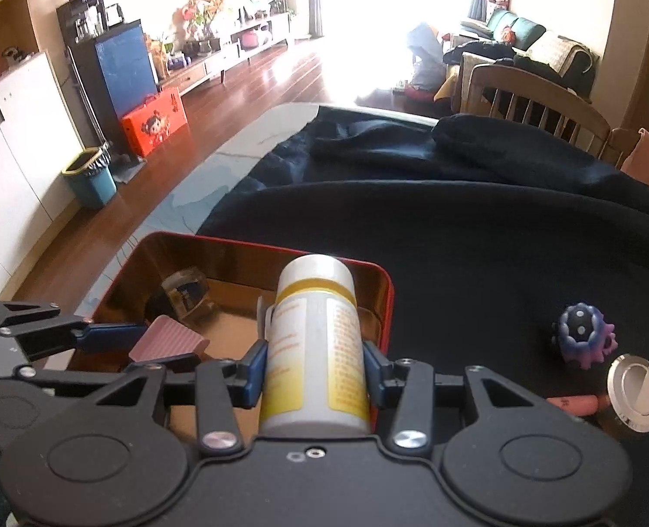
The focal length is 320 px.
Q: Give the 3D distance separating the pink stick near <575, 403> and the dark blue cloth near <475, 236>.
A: Close to 0.6ft.
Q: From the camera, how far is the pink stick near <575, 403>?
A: Its depth is about 0.6ft.
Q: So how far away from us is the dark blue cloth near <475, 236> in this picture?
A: Close to 0.9ft.
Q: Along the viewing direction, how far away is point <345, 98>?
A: I'd estimate 7.8ft.
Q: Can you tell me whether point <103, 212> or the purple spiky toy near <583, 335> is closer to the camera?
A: The purple spiky toy near <583, 335>, by the look of it.
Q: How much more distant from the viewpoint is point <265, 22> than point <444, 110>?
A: My estimate is 3.4ft.
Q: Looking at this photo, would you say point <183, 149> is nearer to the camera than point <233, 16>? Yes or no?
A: yes
